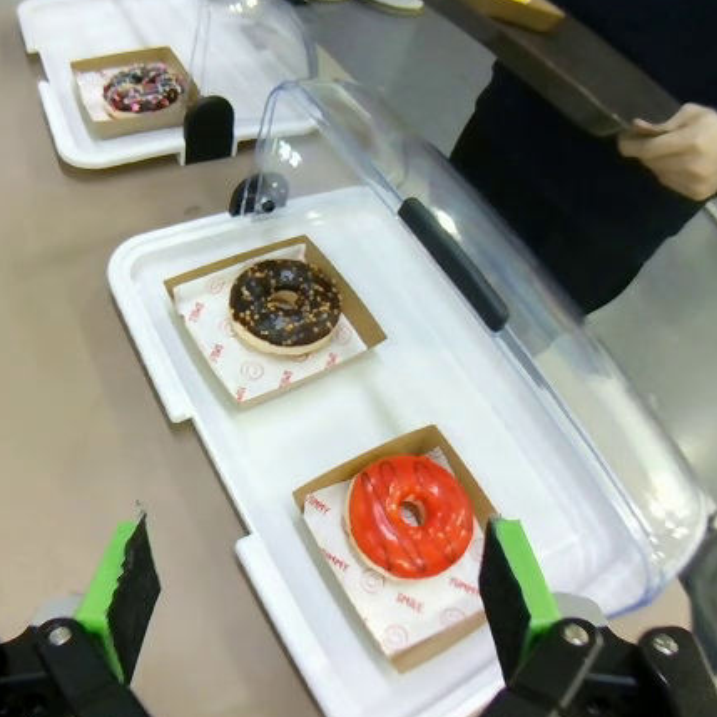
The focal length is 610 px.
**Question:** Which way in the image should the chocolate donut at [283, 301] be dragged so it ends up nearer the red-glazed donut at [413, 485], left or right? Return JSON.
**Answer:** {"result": "right"}

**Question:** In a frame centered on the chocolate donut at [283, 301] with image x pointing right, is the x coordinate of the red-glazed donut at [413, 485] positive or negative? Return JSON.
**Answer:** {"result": "positive"}

